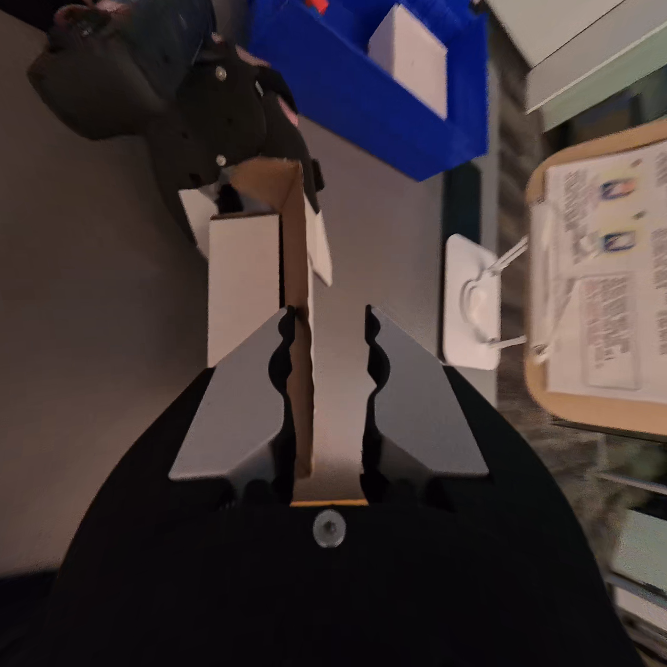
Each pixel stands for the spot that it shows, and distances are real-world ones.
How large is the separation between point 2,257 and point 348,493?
37.3cm

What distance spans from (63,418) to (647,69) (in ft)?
13.040

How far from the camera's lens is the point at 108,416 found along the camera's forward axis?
218mm

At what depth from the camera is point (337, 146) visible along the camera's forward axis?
359mm

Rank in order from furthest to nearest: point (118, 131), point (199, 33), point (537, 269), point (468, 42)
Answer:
point (468, 42), point (537, 269), point (199, 33), point (118, 131)

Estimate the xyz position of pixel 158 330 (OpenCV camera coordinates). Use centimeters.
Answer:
(-15.0, -0.3, 23.9)

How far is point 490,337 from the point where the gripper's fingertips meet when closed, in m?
0.470

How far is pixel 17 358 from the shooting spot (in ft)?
0.634

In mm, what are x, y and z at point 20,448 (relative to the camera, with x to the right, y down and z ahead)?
(-214, 79, 191)

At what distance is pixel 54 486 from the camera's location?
0.653ft

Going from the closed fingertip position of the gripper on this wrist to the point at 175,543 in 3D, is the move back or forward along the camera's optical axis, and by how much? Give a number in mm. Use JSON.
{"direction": "back", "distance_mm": 105}

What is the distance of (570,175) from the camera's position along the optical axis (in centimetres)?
34.6

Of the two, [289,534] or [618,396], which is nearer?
[289,534]

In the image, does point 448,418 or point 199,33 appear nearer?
point 448,418

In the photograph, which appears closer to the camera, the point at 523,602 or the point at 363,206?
the point at 523,602

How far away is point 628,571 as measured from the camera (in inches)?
107.80

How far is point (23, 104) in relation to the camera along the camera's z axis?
202 mm

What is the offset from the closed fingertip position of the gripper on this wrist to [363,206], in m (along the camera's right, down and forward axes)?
(0.043, -0.158, 0.224)

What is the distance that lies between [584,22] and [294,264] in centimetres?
378.9

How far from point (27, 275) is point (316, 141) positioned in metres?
0.311

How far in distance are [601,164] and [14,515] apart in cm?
63.8

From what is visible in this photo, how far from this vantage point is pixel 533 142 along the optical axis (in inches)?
102.27

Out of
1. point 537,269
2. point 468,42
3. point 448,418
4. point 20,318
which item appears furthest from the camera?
point 468,42

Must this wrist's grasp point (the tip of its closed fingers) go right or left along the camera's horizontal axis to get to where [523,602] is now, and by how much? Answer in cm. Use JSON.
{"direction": "right", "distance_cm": 3.0}

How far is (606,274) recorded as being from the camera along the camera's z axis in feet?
1.029

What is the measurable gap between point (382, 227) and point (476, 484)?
381 mm

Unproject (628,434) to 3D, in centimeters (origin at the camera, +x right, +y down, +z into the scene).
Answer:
(204.2, 69.9, 193.9)
